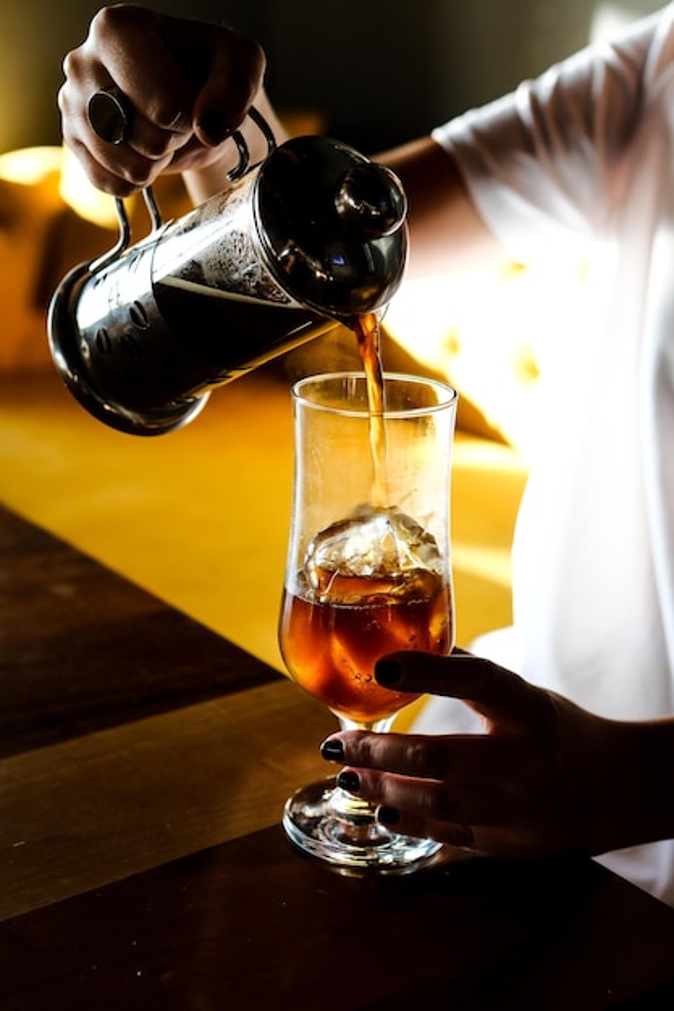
true width of the french press (millimetres): 85
the tulip-shaped glass real width (millimetres): 65
width across the french press lid (millimetres): 72
